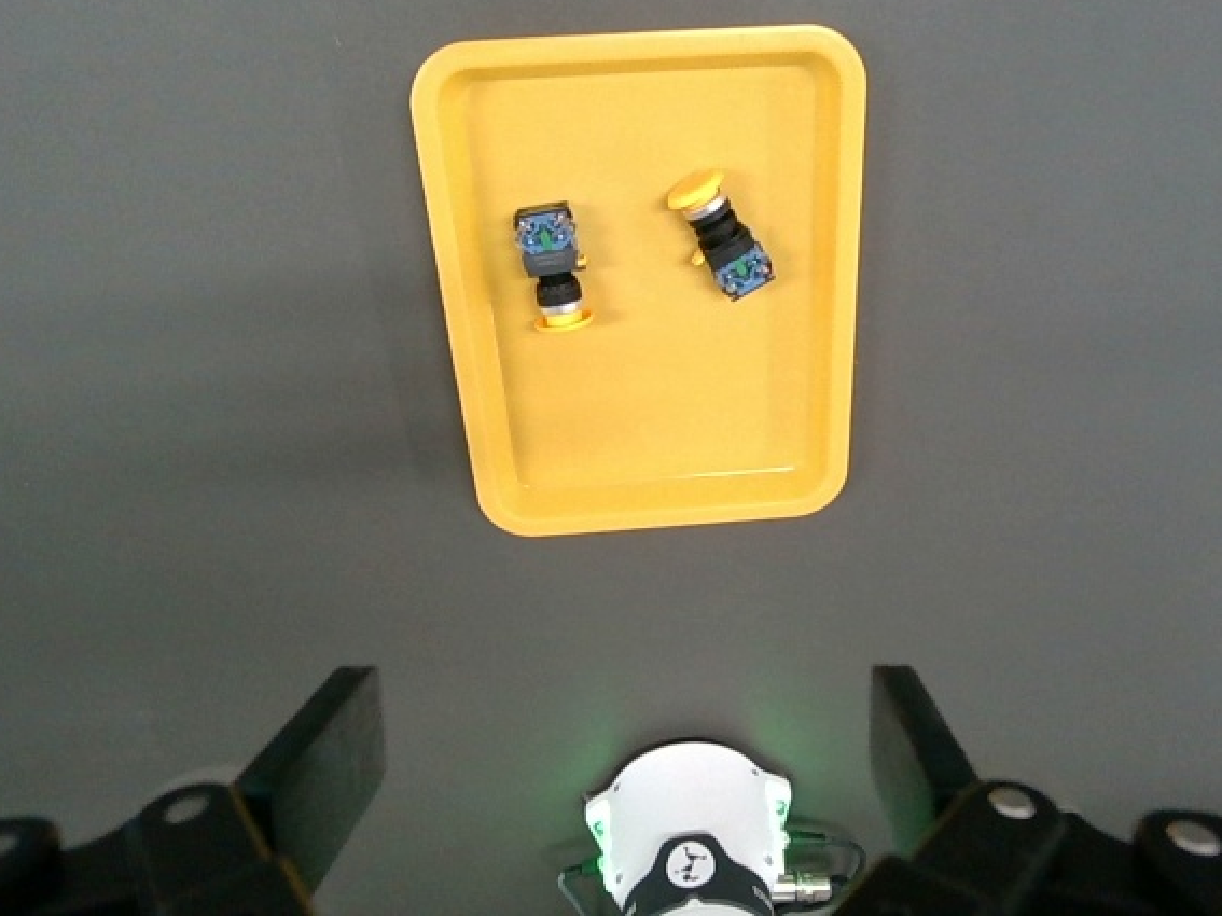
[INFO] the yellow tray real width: 26.4 cm
